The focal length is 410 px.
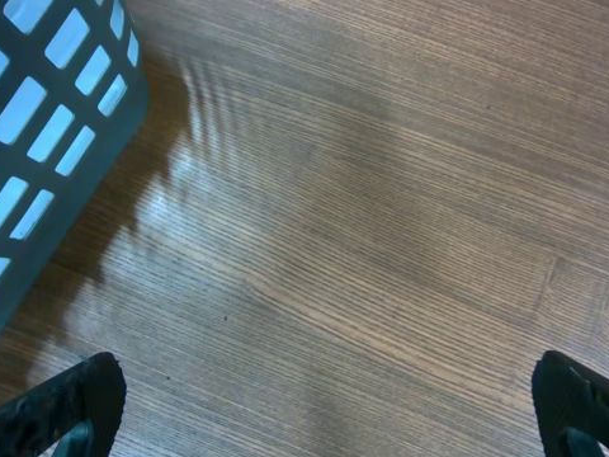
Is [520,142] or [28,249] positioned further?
[520,142]

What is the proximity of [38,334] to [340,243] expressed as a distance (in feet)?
0.597

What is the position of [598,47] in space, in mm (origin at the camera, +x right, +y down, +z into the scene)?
(204, -125, 271)

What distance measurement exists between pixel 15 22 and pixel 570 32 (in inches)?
12.53

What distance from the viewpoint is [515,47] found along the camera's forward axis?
0.273 meters

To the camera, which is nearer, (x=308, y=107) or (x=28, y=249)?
(x=28, y=249)

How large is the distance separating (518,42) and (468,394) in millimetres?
234

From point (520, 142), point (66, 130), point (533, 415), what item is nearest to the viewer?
point (66, 130)

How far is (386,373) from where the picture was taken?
0.760ft

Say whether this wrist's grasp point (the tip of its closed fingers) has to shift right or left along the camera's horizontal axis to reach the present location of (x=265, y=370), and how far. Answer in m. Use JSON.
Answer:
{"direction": "left", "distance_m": 0.026}

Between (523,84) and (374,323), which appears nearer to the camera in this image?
(374,323)

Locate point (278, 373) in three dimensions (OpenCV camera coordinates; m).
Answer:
(-0.014, 0.082, 0.234)

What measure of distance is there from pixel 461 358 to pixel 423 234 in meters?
0.076

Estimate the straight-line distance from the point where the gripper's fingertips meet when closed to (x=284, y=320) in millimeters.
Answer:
147

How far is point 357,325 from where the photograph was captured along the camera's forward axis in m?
0.238

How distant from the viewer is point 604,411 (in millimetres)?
67

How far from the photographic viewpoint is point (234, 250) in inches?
9.84

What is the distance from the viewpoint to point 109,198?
0.852ft

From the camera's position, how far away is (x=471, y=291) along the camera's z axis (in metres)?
0.240

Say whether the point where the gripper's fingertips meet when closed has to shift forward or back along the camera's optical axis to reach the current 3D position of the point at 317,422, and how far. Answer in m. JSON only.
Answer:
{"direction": "forward", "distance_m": 0.132}

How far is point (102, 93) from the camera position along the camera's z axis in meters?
0.204

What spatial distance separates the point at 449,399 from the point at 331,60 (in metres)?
0.224

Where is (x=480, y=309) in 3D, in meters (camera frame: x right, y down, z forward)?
(0.104, 0.048, 0.237)

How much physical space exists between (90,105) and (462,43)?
23.3 centimetres

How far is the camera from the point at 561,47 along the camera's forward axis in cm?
27.2

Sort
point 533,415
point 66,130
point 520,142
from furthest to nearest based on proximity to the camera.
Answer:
1. point 520,142
2. point 533,415
3. point 66,130

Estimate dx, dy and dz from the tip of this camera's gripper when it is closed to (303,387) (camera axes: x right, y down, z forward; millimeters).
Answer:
(-5, 56, 136)
